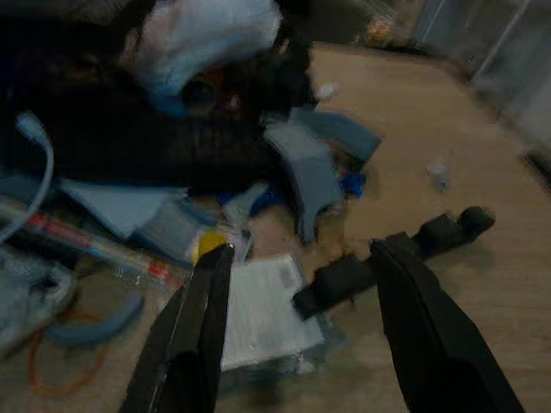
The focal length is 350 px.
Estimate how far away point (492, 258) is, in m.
0.285
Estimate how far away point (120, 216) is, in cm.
25.2
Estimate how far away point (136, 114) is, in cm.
29.7
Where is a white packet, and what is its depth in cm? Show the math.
Location: (263, 313)
Endpoints: (257, 261), (284, 376)
Apparent span = √((284 − 257)² + (376 − 261)²) = 118 px
Real span ≈ 7.5 cm
Distance from the camera = focal length × real span / apparent span = 350 × 7.5 / 118 = 22.2 cm
